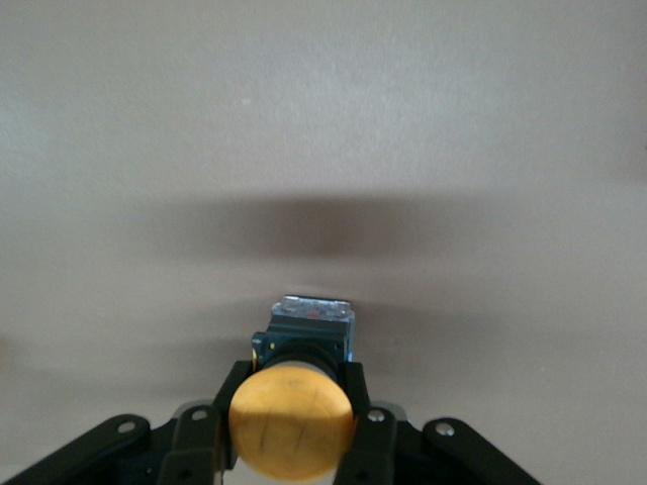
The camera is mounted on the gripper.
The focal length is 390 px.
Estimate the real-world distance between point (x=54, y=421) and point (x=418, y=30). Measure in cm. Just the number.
27.2
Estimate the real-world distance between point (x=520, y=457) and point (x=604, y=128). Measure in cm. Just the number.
16.7
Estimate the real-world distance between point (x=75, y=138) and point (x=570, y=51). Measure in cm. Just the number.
22.6
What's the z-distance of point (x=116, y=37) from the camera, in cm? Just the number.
17.3
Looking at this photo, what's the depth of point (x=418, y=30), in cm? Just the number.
16.7
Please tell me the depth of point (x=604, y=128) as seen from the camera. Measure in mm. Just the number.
170
